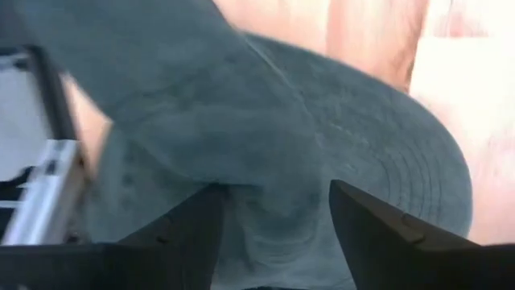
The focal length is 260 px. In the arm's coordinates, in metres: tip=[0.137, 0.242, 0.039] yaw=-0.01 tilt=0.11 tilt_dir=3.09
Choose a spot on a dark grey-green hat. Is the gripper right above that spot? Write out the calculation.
Dark grey-green hat: at (322, 137)
Where the gripper would land: (281, 175)
Error right in the picture ≈ 0.020 m
Error up in the picture ≈ 0.012 m
Picture right, in the arm's axes = (cos(yaw), sin(yaw)) = (cos(-0.01), sin(-0.01)) = (1.000, -0.010)
Picture up, in the arm's axes = (-sin(yaw), cos(yaw)) = (0.010, 1.000)
Move = error right * picture right + error up * picture up = 0.020 * (1.000, -0.010) + 0.012 * (0.010, 1.000) = (0.020, 0.012) m
Goal = tip + move = (0.137, 0.242) + (0.020, 0.012) = (0.157, 0.254) m
Distance to move = sqrt(0.020^2 + 0.012^2) = 0.023 m
Lined up (within 0.02 m)? 0.023 >= 0.02, so no
